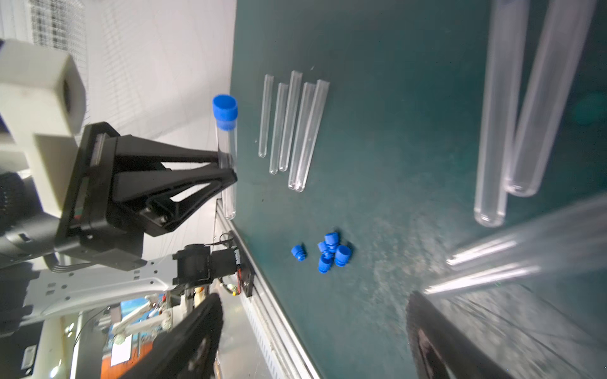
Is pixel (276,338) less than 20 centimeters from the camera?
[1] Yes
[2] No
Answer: 2
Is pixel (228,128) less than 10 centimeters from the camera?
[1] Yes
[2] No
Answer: 2
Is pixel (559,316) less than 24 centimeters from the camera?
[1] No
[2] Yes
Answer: 2
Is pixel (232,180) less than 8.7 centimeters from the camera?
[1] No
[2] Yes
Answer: 1
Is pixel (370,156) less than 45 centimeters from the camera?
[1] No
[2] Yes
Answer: 2
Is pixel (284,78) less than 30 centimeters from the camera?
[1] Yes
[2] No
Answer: 2
